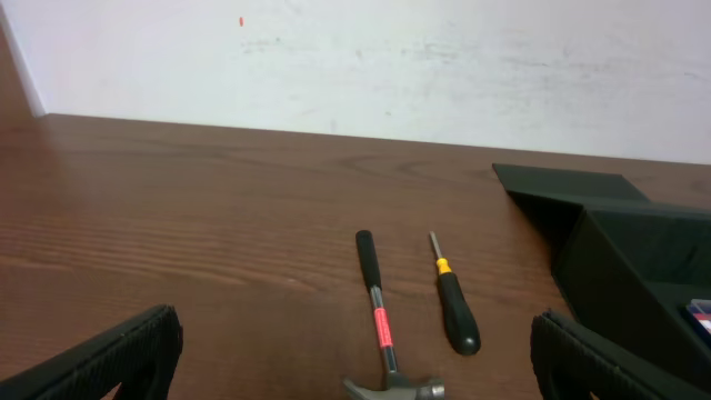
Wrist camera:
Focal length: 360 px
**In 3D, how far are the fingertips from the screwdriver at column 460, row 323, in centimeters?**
Around 21.1 cm.

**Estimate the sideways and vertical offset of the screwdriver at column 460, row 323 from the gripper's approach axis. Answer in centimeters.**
Right 8.0 cm and down 13.7 cm.

